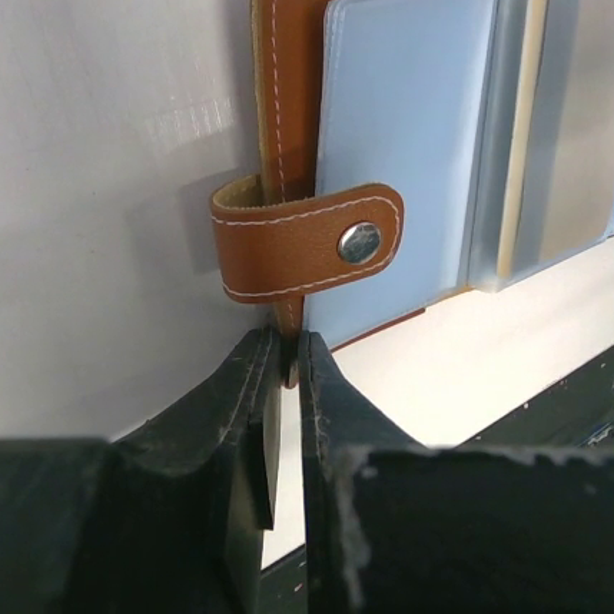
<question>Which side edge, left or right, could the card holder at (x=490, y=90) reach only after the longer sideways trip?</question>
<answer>left</answer>
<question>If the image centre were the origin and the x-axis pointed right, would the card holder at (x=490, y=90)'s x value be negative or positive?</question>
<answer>positive</answer>
